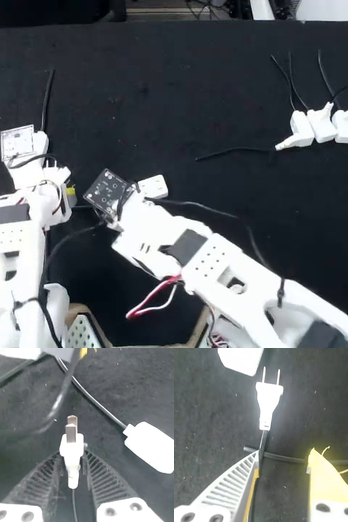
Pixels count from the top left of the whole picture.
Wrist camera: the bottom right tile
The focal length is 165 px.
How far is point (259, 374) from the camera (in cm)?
15.8
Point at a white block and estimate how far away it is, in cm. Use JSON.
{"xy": [242, 359], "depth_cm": 13.6}
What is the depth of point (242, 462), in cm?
11.0
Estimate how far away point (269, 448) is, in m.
0.158
